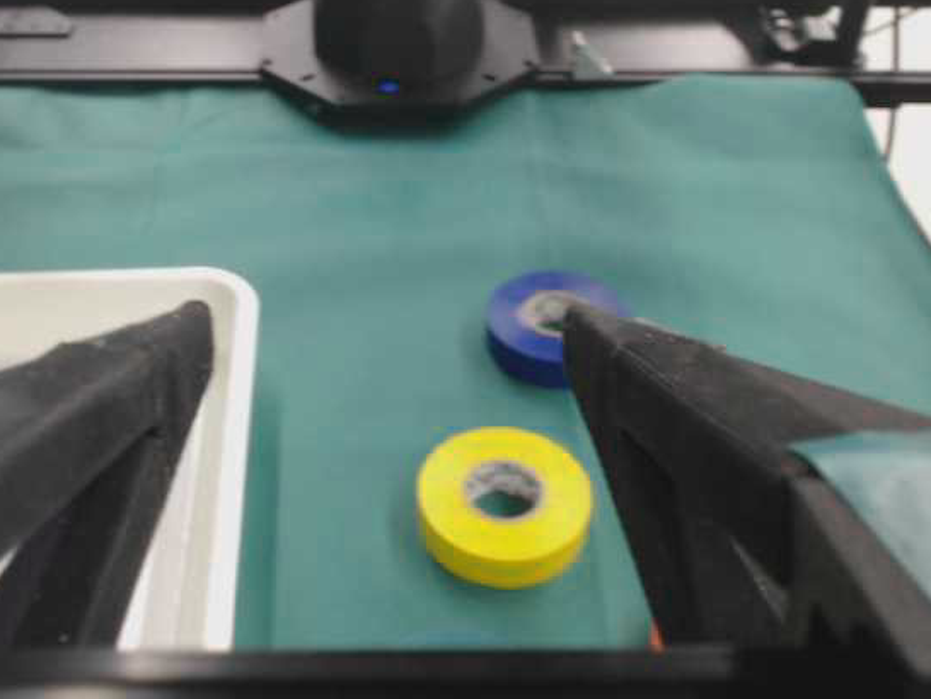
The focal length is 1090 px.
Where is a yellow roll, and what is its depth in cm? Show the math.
Pixel: (498, 553)
Edges: (418, 508), (592, 508)
Apparent span = 592 - 418 = 174 px
True span ≈ 7.4 cm
Distance = focal length * true span / apparent span = 1090 * 7.4 / 174 = 46.4 cm
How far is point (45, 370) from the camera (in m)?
0.123
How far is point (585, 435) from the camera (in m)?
0.522
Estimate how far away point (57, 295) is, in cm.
54.4
